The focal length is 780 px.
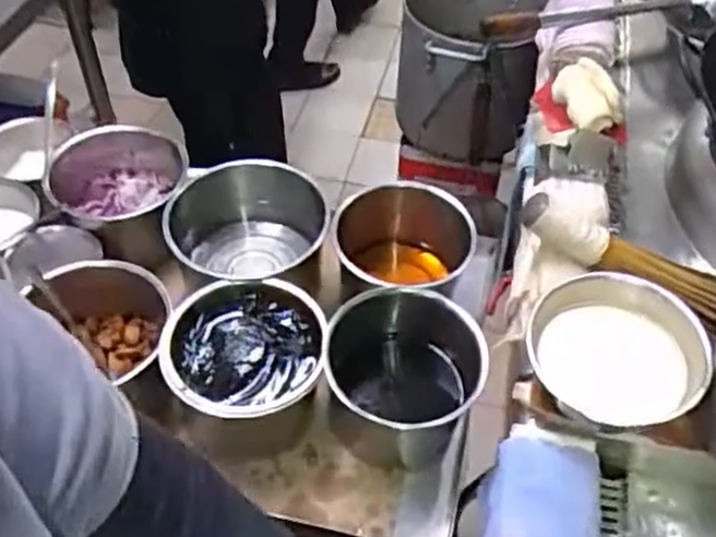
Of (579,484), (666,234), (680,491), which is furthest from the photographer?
(666,234)

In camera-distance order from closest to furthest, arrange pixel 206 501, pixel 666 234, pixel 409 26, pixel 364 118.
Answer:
pixel 206 501
pixel 666 234
pixel 409 26
pixel 364 118

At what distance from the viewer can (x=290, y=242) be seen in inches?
37.71

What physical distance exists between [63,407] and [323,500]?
1.655 ft

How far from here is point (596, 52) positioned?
1155 millimetres

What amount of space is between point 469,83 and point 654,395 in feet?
3.324

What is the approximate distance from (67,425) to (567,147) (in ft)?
2.815

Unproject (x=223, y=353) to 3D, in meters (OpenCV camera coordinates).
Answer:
(-0.131, 0.082, 0.772)

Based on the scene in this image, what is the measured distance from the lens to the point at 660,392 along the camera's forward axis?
0.710 m

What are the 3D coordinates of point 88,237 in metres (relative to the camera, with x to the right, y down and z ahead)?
(-0.307, -0.036, 0.908)

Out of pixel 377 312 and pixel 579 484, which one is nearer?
pixel 579 484

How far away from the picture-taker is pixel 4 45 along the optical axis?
1591mm

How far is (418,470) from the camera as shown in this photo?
31.65 inches

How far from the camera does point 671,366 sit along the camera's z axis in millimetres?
714

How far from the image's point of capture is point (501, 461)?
752mm

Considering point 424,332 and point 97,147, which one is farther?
point 97,147

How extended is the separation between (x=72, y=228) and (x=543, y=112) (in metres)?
0.636

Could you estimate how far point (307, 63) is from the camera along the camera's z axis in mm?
2798

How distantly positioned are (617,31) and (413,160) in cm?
62.2

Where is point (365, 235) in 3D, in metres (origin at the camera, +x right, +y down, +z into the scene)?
(0.009, -0.042, 0.981)

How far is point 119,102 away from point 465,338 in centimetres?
149.9

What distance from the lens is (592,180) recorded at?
1.005 m

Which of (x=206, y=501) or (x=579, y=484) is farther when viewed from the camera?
(x=579, y=484)
